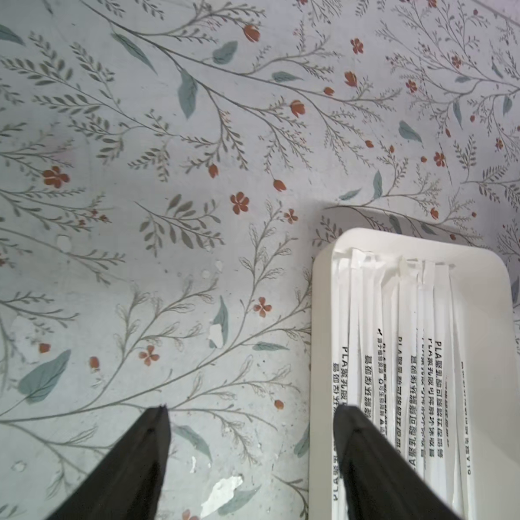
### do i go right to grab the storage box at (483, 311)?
yes

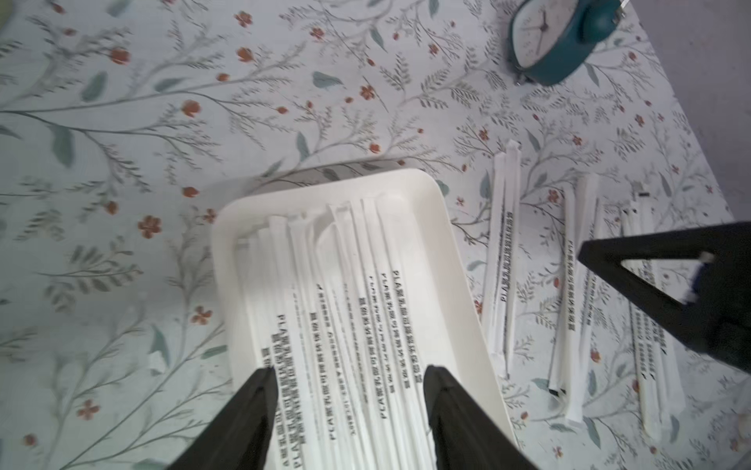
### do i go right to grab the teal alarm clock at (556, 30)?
yes

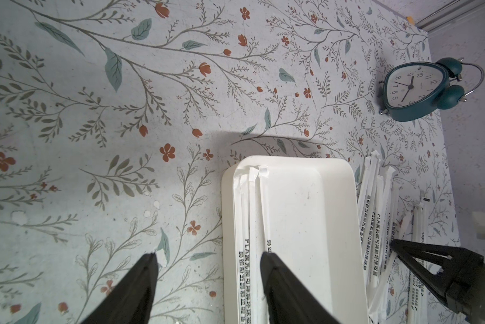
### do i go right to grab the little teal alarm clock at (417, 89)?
yes

